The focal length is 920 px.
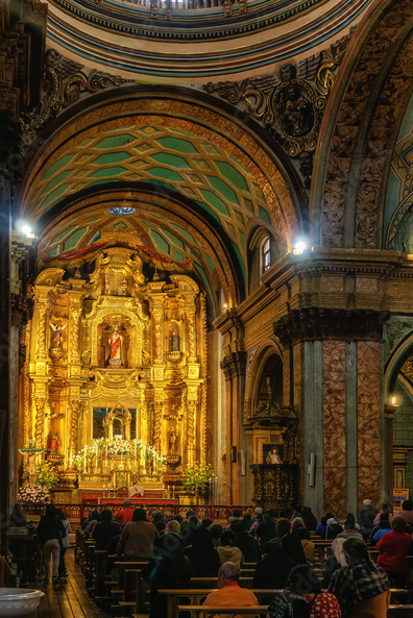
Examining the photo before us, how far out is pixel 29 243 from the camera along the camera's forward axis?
69.3 ft

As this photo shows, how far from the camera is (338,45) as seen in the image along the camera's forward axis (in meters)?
19.4

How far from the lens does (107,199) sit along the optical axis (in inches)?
1167

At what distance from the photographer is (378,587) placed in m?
5.69

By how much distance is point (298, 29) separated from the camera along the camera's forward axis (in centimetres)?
2032

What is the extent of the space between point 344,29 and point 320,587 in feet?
52.0

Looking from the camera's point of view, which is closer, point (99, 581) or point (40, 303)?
point (99, 581)

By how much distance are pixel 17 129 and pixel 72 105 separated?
10900mm

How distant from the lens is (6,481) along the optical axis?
34.6 ft

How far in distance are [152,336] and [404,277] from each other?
625 inches

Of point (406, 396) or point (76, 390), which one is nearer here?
point (406, 396)

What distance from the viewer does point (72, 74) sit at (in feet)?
68.7

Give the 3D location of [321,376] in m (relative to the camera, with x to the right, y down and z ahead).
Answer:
(2.49, 1.47, 19.80)

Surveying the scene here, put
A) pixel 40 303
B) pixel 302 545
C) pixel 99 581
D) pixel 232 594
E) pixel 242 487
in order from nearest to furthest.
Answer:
pixel 232 594, pixel 302 545, pixel 99 581, pixel 242 487, pixel 40 303

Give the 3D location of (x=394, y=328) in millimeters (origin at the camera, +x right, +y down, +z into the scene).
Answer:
(4204, 441, 20408)

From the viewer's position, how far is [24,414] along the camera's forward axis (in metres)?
32.9

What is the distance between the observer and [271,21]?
2085 cm

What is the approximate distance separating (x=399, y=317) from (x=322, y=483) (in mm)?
4158

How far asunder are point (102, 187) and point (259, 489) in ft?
39.9

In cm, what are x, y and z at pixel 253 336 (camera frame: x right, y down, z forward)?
(136, 78, 2627)

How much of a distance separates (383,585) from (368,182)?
15.4 m

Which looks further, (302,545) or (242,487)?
(242,487)

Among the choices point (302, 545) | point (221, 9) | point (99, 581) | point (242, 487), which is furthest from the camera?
point (242, 487)
